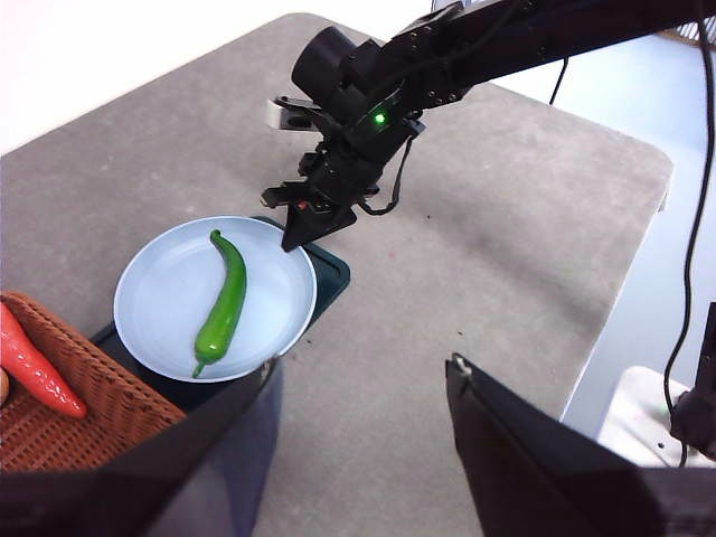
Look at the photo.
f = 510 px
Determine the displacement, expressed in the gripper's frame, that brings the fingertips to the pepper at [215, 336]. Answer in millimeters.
The TCP reaches the pepper at [215, 336] after a tool-frame translation of 151mm to the left, 168mm down and 337mm forward.

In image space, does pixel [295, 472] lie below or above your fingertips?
In the image, pixel [295, 472] is below the fingertips.

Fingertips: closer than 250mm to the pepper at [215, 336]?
Nope

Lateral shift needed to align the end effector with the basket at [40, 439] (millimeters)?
Just about 285mm to the left.

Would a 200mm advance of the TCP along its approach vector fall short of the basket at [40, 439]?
Yep

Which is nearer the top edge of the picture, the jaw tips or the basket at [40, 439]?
The jaw tips are nearer the top of the picture than the basket at [40, 439].

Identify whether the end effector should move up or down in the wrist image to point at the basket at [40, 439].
Shift down, then it points at the basket at [40, 439].

